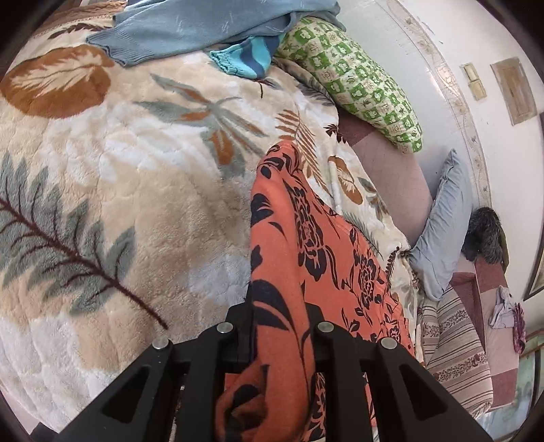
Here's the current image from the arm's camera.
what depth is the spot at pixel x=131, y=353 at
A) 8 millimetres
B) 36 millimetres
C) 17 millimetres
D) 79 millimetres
D
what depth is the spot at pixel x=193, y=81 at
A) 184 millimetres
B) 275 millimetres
A
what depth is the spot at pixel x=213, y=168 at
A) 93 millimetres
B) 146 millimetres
B
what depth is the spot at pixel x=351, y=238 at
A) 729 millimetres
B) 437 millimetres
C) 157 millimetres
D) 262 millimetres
D
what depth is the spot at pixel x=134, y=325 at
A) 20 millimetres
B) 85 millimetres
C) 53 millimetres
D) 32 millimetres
B
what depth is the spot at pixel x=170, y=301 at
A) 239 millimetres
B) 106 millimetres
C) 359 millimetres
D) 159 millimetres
B
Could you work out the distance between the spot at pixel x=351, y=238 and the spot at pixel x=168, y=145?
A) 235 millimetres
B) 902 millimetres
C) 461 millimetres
A
